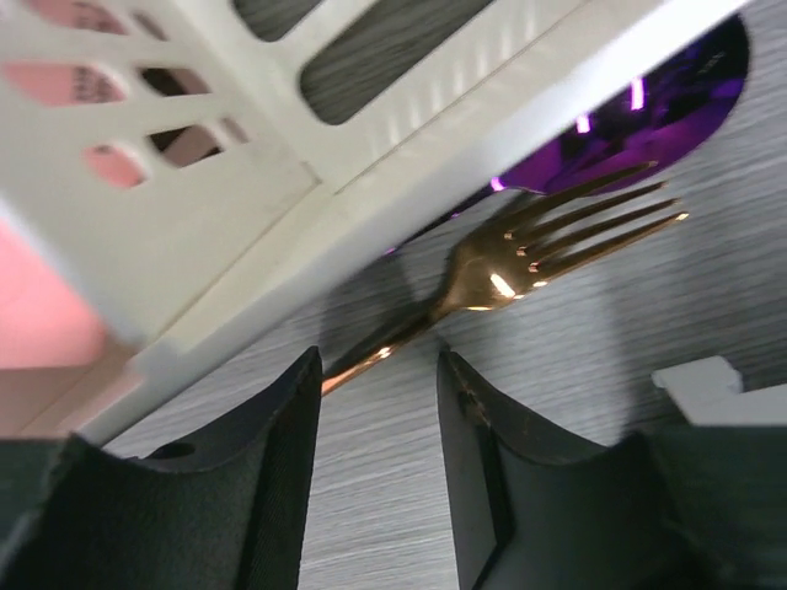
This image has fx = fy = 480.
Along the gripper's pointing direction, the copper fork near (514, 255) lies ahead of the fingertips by 0.011 m.
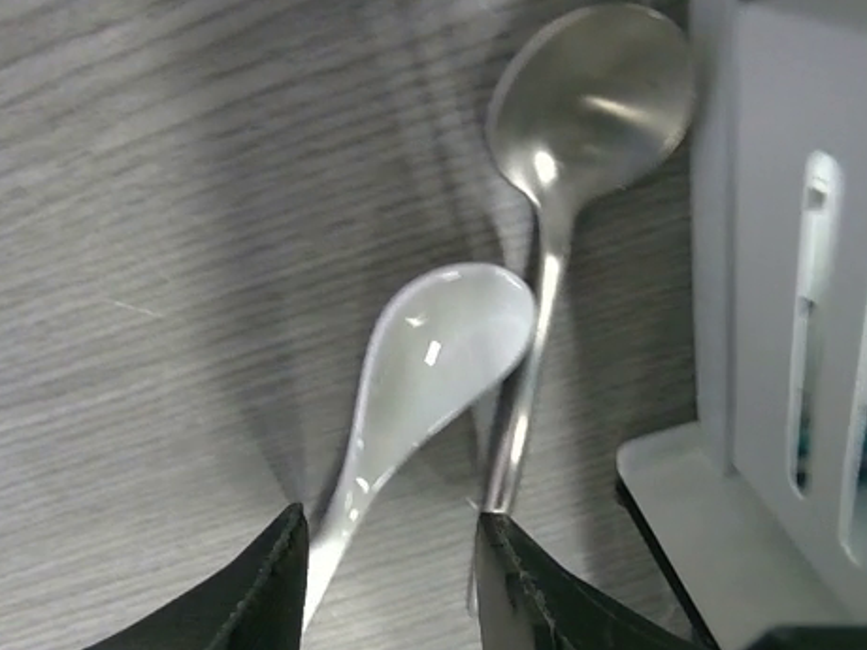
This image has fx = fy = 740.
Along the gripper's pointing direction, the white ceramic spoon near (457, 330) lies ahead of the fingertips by 0.012 m.
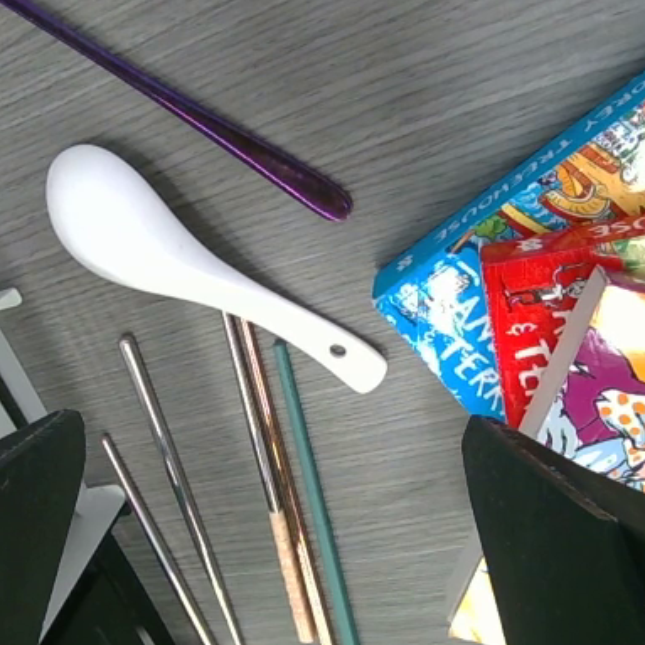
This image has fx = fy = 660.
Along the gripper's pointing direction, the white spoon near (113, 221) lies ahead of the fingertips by 0.088 m.
